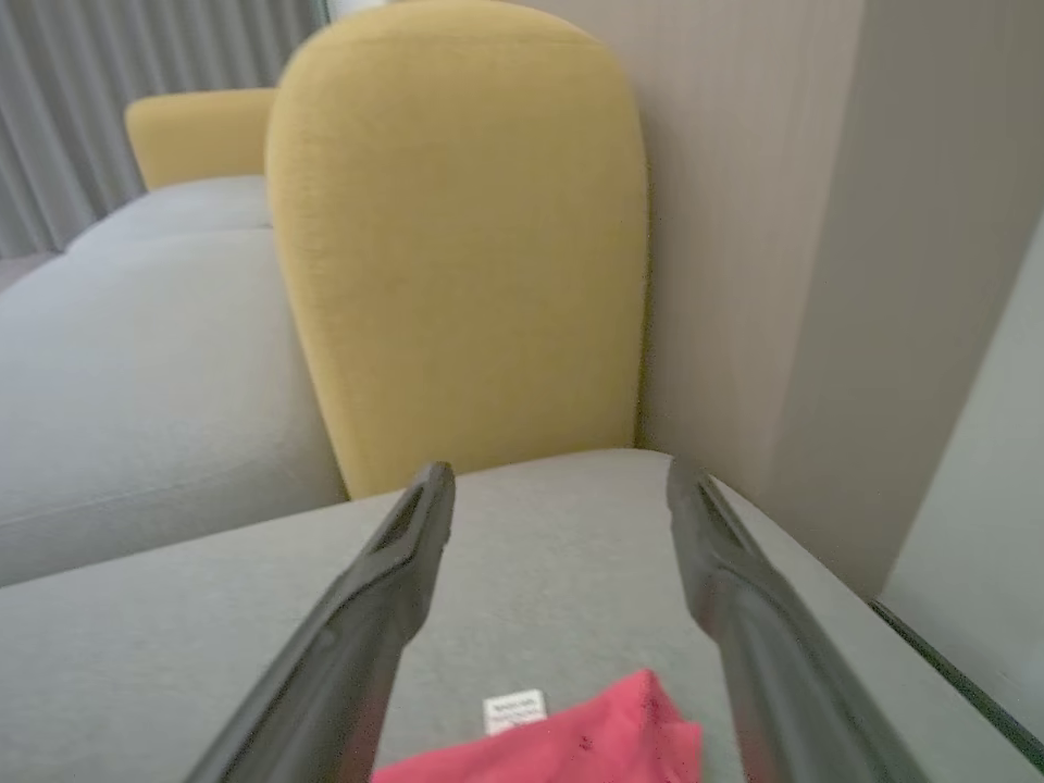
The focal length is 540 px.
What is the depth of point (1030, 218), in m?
0.413
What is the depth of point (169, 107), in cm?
209.5
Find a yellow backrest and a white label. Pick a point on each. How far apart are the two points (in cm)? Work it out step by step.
Yellow backrest: pixel (455, 249), depth: about 40.0 cm
White label: pixel (514, 711), depth: about 23.8 cm
Difference across the image: about 26.8 cm
Depth difference = 40.0 - 23.8 = 16.2 cm
Total distance = sqrt(difference across the image^2 + depth difference^2) = sqrt(26.8^2 + 16.2^2) = 31.3 cm
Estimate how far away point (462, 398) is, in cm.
46.3
